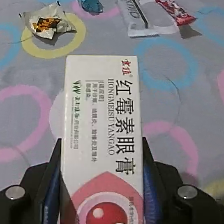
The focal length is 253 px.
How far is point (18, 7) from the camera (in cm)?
41.9
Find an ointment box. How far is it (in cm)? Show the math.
Position in the image: (102, 167)
Endpoints: (60, 169), (142, 169)
Size in the image = 142 - 60 = 82 px
Real size ≈ 3.2 cm
Distance = focal length × real size / size in the image = 253 × 3.2 / 82 = 9.9 cm
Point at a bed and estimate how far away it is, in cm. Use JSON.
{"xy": [6, 68], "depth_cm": 33.3}
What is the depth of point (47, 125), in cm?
28.4
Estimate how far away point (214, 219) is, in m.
0.060
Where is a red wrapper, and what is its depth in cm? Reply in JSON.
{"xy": [176, 9], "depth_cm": 39.0}
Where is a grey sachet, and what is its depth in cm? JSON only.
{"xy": [139, 15], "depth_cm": 40.2}
